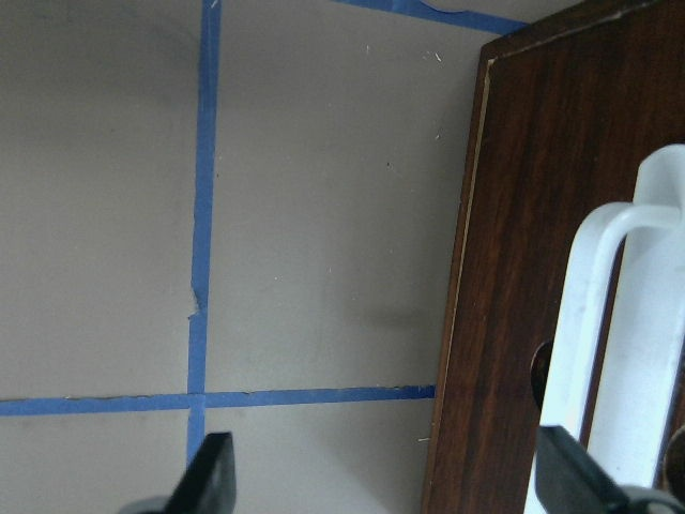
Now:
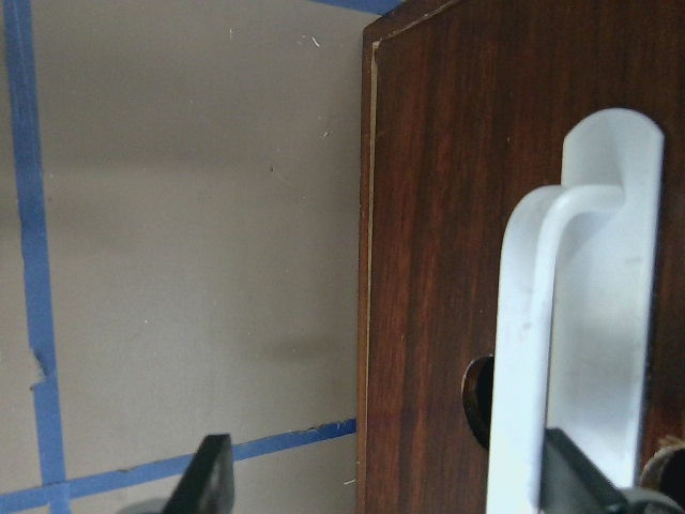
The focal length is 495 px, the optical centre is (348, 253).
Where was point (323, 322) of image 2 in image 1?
[416, 299]
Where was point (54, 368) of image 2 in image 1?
[206, 305]
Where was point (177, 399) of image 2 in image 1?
[292, 344]
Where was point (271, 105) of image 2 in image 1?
[393, 110]
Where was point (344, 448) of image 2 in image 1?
[421, 409]
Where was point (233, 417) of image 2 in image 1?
[334, 366]
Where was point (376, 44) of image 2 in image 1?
[491, 61]
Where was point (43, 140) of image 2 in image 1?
[218, 129]
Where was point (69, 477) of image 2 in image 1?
[206, 390]
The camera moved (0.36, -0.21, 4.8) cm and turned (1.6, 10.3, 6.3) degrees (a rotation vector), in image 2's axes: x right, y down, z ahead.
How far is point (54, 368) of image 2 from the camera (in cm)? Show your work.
In image 1: (206, 305)
Lens distortion: small
Corrected for the turn = (206, 305) rotated by (-1.6, -10.3, -6.3) degrees = (111, 345)
Disparity in x = 111 - 54 = 57 px
Pixels from centre = 111 - 348 = -237 px
Depth = (focal length * move right - pixels from centre * move ahead) / disparity = (495 * 0.36 - (-237) * 4.8) / 57 = (178.2 - (-1137.6)) / 57 = 1315.8 / 57 = 23.1 cm
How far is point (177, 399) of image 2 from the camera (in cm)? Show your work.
In image 1: (292, 344)
Lens distortion: small
Corrected for the turn = (292, 344) rotated by (-1.6, -10.3, -6.3) degrees = (210, 373)
Disparity in x = 210 - 177 = 33 px
Pixels from centre = 210 - 348 = -138 px
Depth = (focal length * move right - pixels from centre * move ahead) / disparity = (495 * 0.36 - (-138) * 4.8) / 33 = (178.2 - (-662.4)) / 33 = 840.6 / 33 = 25.5 cm
